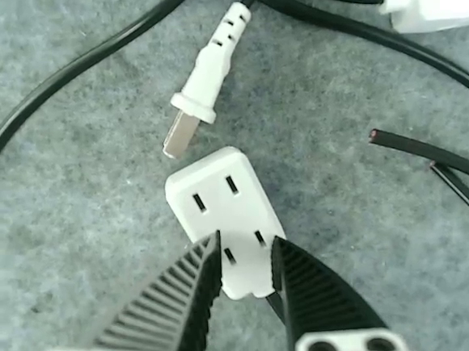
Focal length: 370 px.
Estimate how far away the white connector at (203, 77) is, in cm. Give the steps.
Actual size: about 4.2 cm
Edges: (176, 157), (227, 11)
Size in the image = sqrt((227 - 176)^2 + (157 - 11)^2) = 155 px
Depth = focal length * actual size / size in the image = 370 * 4.2 / 155 = 10.0 cm
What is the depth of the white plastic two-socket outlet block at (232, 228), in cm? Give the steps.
Actual size: about 4.7 cm
Edges: (198, 161), (267, 294)
Size in the image = sqrt((267 - 198)^2 + (294 - 161)^2) = 150 px
Depth = focal length * actual size / size in the image = 370 * 4.7 / 150 = 11.6 cm
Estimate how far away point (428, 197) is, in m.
0.12
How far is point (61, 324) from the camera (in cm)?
12.6
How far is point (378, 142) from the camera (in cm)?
11.8
